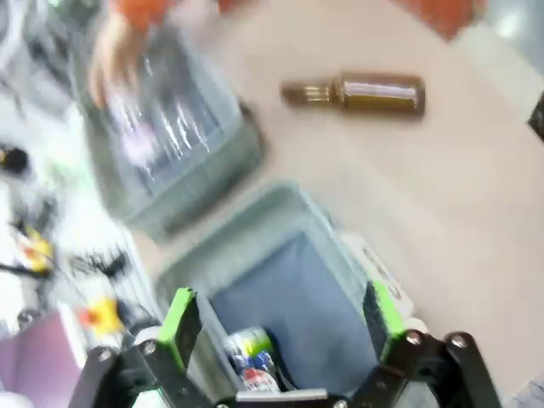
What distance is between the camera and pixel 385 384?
0.073m

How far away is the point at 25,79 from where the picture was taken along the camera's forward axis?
65.97 inches

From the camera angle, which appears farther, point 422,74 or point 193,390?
point 422,74

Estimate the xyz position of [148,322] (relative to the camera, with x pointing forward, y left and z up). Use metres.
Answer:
(0.583, 0.261, -0.234)

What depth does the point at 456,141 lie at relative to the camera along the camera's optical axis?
1.143 feet

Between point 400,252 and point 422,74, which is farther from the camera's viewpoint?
point 422,74

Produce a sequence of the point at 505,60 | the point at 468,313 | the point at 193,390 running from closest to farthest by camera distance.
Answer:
1. the point at 193,390
2. the point at 468,313
3. the point at 505,60

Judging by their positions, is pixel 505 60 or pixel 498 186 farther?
pixel 505 60

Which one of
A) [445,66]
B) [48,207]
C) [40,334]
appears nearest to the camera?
[445,66]

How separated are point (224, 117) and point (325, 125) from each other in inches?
6.09

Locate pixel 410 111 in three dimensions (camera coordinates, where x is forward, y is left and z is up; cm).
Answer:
(34.7, -17.1, 12.3)

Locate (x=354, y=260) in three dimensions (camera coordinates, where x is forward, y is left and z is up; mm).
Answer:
(286, -77, -48)

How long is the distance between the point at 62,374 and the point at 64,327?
0.126 m

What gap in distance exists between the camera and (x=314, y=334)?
0.348m

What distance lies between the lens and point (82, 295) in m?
0.688

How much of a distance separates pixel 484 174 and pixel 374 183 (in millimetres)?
150

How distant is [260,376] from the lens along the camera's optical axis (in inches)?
12.39

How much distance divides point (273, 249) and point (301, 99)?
0.207m

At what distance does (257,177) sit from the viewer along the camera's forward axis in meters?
0.431

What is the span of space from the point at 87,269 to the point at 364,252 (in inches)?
22.58

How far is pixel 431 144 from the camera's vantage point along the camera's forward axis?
1.180 ft

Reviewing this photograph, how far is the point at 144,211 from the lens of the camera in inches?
13.94

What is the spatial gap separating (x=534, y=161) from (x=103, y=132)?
0.691 metres
